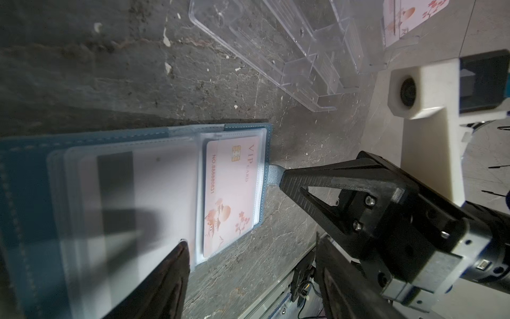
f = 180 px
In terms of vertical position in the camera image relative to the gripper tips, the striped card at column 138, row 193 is further up.
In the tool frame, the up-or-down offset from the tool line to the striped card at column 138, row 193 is 3 centimetres up.
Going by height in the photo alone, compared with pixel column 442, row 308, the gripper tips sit higher.
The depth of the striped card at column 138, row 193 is 9 centimetres.
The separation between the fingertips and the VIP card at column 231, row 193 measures 6 centimetres.
